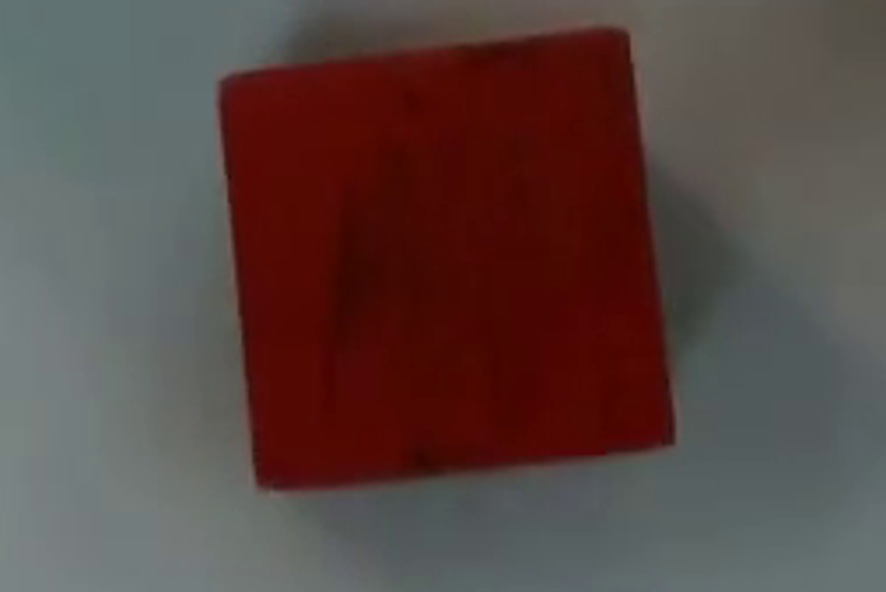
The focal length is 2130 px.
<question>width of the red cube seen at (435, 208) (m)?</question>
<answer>0.047</answer>
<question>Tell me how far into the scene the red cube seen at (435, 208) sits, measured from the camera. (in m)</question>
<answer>0.244</answer>
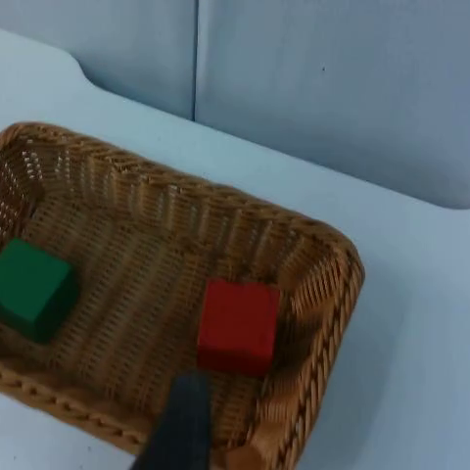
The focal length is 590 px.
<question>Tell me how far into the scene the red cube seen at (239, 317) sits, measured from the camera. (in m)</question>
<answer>0.390</answer>
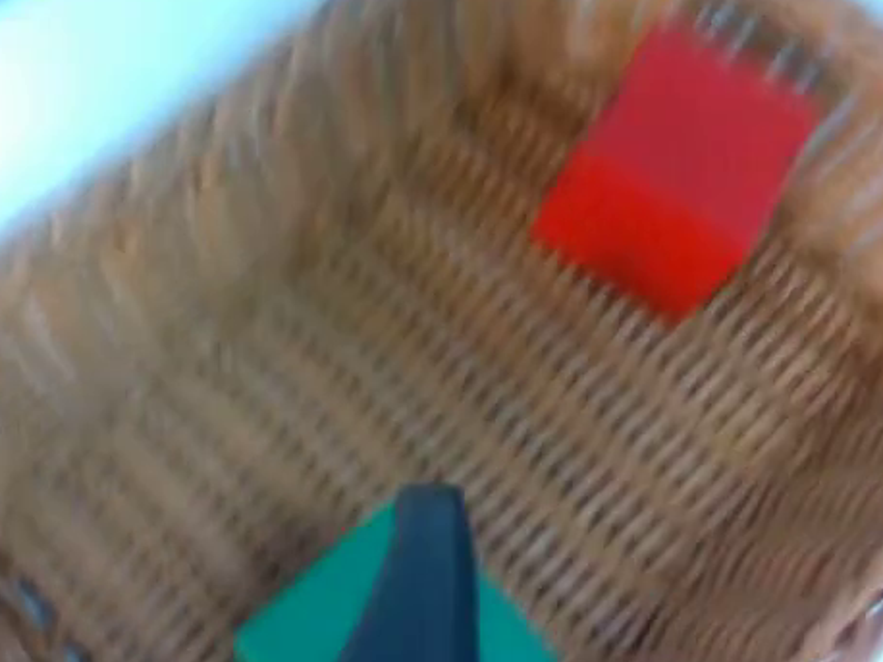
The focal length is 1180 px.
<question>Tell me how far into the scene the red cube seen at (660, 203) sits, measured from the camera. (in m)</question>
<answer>0.296</answer>
